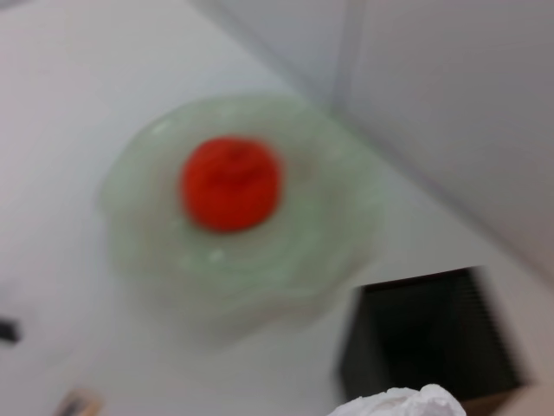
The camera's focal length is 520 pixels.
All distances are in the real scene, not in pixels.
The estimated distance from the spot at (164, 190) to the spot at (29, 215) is 4.7 inches.
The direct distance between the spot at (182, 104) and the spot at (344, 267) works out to 10.1 inches.
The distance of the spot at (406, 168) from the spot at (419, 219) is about 2.2 inches.
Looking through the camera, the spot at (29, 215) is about 18.2 inches away.
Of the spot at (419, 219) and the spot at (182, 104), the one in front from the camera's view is the spot at (419, 219).
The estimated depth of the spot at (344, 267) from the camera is 16.9 inches.
